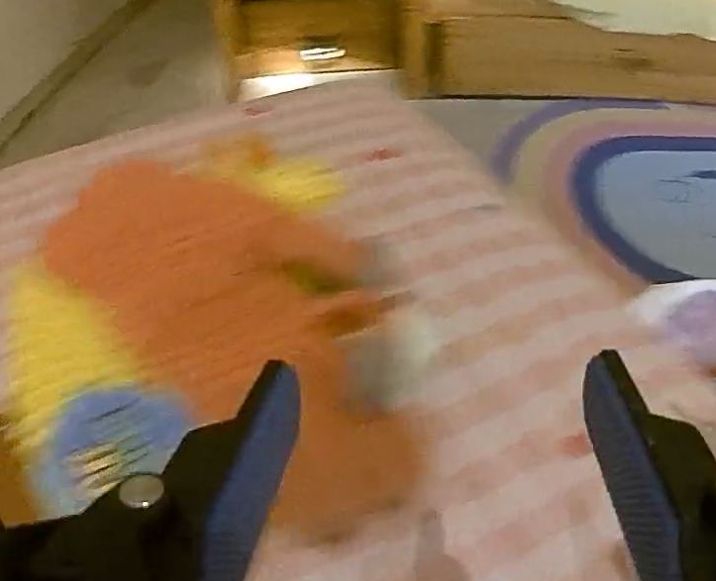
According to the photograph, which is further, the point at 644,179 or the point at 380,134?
the point at 644,179

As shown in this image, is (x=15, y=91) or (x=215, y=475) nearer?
(x=215, y=475)

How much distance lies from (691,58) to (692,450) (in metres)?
1.519

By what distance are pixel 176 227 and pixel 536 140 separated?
1.134 m

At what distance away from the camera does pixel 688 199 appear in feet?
3.474

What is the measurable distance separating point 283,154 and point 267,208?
0.633ft

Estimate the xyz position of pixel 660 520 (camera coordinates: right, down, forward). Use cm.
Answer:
(4.1, 3.4, 7.5)

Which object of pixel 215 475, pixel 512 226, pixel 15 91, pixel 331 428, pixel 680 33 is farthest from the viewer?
pixel 15 91

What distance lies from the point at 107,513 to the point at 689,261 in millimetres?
1043

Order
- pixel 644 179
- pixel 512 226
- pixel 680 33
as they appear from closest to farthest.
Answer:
pixel 512 226
pixel 644 179
pixel 680 33

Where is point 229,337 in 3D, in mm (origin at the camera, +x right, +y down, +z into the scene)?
(-45, 17, 209)

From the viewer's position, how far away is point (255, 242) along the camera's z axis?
9.23 inches

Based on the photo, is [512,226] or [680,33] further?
[680,33]

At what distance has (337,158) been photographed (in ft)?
1.364

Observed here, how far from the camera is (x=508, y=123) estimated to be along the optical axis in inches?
51.06

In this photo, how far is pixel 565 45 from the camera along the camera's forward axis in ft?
4.160

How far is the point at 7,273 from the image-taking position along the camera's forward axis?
341 mm

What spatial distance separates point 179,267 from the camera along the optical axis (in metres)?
0.228

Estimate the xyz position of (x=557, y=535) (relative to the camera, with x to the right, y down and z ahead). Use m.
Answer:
(0.072, 0.095, 0.210)

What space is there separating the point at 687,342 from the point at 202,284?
50.0 cm

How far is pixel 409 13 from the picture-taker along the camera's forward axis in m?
1.262

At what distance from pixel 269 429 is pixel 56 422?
0.424 feet

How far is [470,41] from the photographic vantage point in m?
1.287
